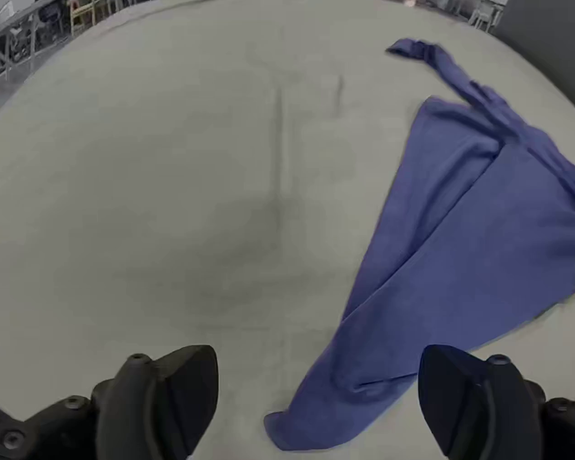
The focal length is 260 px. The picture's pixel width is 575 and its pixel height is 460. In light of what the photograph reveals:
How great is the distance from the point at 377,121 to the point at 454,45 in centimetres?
61.4

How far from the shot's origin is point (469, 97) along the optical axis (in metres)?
0.32

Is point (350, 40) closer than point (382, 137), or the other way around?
point (382, 137)

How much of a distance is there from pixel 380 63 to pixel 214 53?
0.915 feet

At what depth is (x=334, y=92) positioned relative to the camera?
11.59 inches

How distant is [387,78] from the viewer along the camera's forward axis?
329 millimetres

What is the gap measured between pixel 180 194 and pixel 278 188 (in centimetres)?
8.7

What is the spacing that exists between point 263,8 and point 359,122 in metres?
0.57

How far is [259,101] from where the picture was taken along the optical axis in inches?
10.95

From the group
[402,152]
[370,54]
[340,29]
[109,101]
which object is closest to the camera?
[402,152]

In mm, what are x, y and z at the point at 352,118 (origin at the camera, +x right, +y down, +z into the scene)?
(70, -124, 266)

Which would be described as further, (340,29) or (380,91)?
(340,29)

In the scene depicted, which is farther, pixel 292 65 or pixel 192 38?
pixel 192 38

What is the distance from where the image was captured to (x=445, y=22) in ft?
2.39

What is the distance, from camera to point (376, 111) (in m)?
0.28

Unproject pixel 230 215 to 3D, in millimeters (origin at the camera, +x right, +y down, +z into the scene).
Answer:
(-46, -12, 206)

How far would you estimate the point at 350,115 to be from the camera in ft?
0.88

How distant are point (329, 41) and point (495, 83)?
15.64 inches

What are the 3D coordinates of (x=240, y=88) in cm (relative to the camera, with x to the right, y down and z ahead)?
(-6.2, -17.9, 29.5)

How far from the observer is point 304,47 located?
376 mm

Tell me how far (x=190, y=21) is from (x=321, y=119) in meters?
0.55

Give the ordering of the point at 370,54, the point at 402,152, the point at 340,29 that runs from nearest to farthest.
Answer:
the point at 402,152, the point at 370,54, the point at 340,29

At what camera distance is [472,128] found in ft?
0.88
